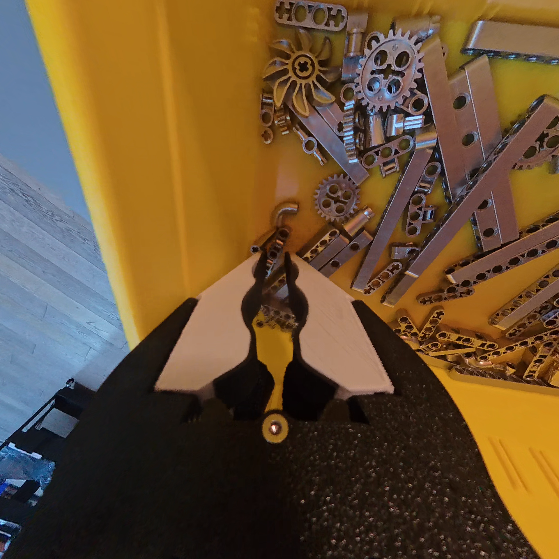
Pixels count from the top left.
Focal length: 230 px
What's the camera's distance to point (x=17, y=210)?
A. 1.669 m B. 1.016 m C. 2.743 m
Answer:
B
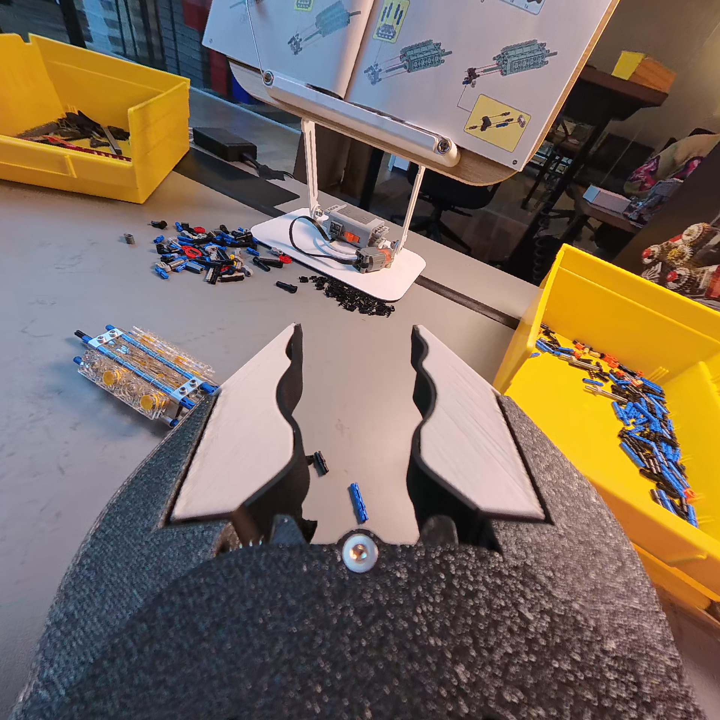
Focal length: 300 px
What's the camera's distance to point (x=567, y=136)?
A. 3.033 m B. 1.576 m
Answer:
A
